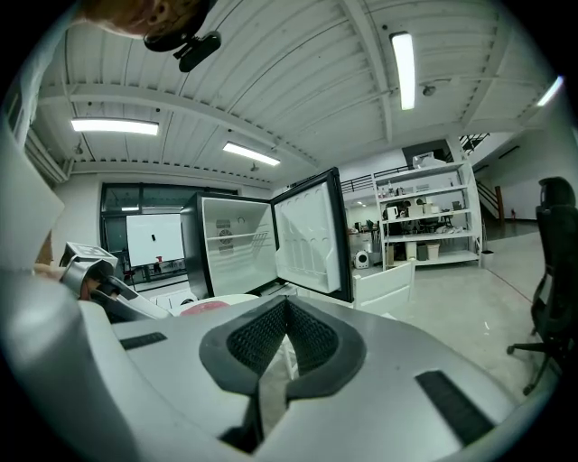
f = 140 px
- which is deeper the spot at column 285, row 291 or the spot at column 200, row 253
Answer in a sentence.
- Between the spot at column 285, row 291 and the spot at column 200, row 253, the object deeper in the scene is the spot at column 285, row 291.
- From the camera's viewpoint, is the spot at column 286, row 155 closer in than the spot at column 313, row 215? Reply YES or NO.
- NO.
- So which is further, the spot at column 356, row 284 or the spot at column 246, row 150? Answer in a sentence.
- Comparing the spot at column 246, row 150 and the spot at column 356, row 284, the more distant object is the spot at column 246, row 150.
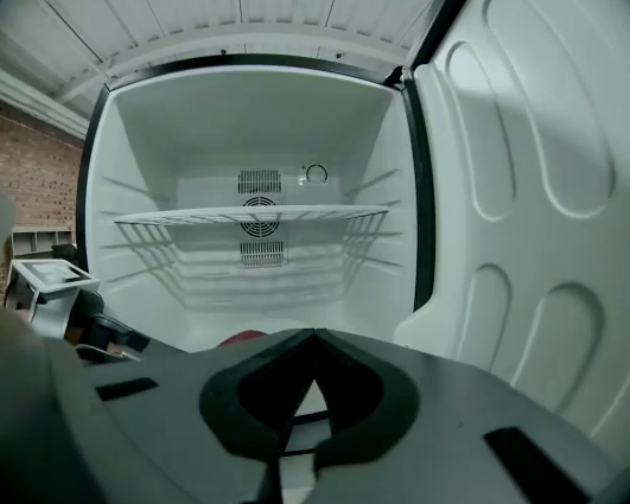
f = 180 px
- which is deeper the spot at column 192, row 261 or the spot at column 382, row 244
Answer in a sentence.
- Between the spot at column 192, row 261 and the spot at column 382, row 244, the object deeper in the scene is the spot at column 192, row 261.
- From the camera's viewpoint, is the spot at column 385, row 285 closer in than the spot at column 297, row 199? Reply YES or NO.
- YES.
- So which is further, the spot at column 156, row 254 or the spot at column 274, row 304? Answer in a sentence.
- Comparing the spot at column 274, row 304 and the spot at column 156, row 254, the more distant object is the spot at column 274, row 304.
